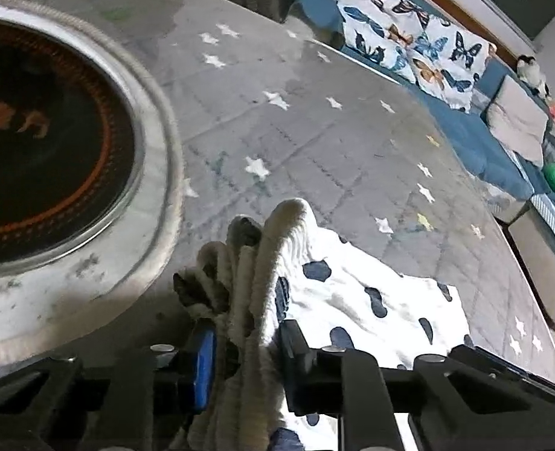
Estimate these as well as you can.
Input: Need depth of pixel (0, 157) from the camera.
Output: Roughly 21.5 centimeters.
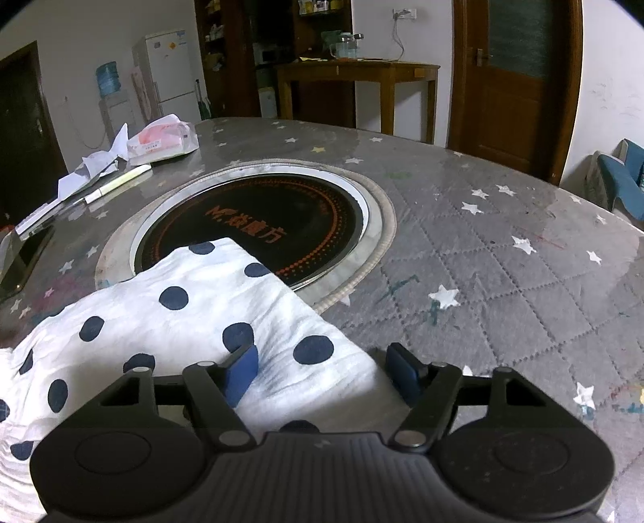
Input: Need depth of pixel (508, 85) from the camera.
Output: Roughly 145.0 centimeters.
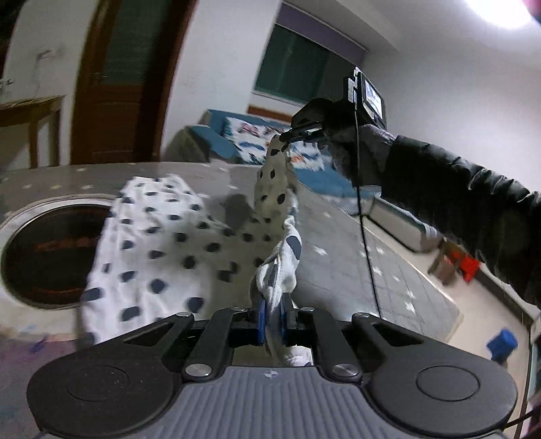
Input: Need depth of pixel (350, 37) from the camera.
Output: Roughly 280.9 centimeters.
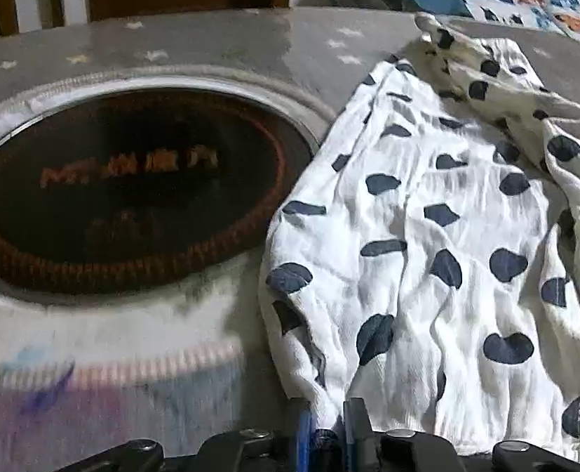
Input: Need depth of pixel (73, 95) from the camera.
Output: Roughly 38.9 centimeters.
